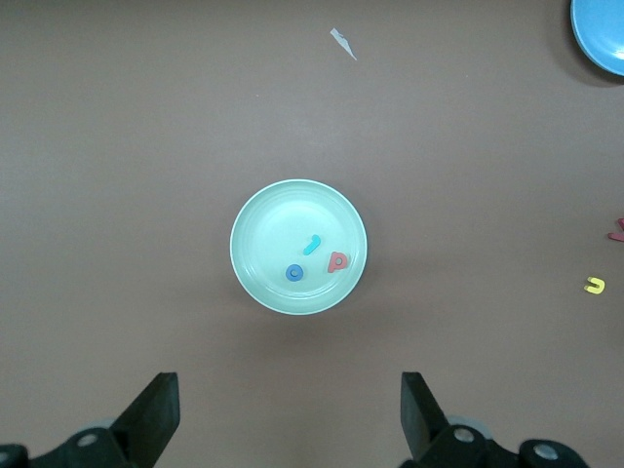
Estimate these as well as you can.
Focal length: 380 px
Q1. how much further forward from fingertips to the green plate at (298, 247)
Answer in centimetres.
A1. 40.4 centimetres.

